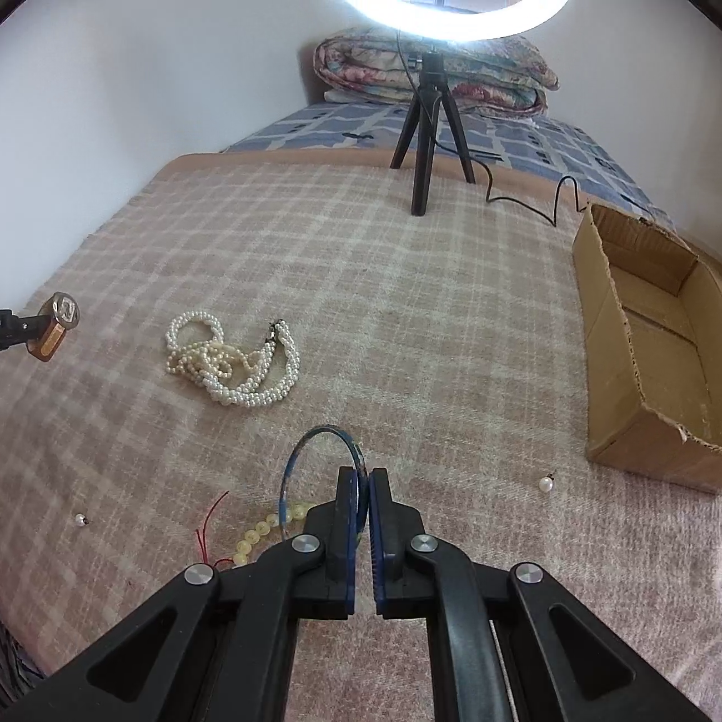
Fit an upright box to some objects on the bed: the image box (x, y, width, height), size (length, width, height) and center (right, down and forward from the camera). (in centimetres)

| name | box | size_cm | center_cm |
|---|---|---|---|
| white pearl necklace | [166, 310, 134, 98] | [10.4, 6.6, 1.5] | [-9.4, 0.0, 22.1] |

